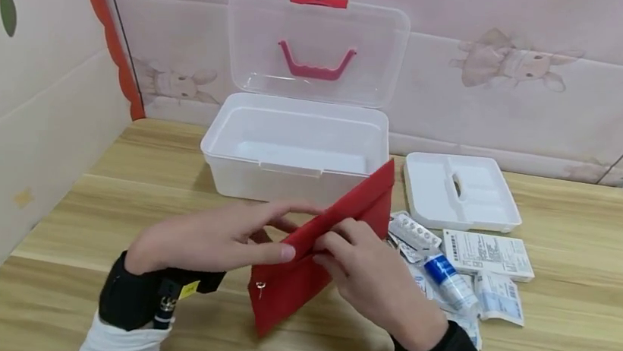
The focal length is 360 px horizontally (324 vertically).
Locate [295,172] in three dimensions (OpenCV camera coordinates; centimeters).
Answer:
(-2.3, -0.5, 51.9)

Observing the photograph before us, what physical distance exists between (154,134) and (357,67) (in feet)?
1.354

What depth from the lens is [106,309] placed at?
30.2cm

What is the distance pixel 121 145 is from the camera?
67.5 centimetres

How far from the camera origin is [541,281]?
0.520m

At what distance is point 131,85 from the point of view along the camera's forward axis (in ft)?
2.269

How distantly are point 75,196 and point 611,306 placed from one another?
0.811 meters

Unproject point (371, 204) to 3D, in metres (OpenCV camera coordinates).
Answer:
(0.076, 0.041, 0.456)

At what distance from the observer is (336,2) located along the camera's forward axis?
0.513 meters

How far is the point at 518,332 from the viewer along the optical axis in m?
0.471

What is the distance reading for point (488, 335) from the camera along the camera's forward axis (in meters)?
0.468

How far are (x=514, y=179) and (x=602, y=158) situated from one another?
0.523 ft

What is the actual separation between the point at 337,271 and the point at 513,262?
31.0 cm

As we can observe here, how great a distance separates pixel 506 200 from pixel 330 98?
356 millimetres

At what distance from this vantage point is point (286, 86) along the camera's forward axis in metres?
0.647

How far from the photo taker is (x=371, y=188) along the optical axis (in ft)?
1.461

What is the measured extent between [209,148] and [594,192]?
2.291 ft

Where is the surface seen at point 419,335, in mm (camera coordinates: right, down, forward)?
(95, 155, 318)
